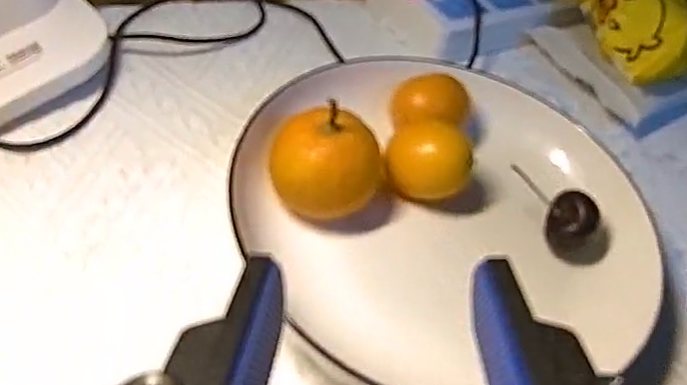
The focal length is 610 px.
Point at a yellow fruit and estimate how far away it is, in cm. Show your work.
Pixel: (324, 166)
Edge pixels: (304, 111), (346, 216)
Apparent size = sqrt((346 - 304)^2 + (216 - 111)^2) = 113 px
Real size: about 4.2 cm
Depth = focal length * real size / apparent size = 610 * 4.2 / 113 = 22.7 cm
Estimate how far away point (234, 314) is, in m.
0.098
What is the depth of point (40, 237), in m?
0.202
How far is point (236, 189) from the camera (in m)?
0.209
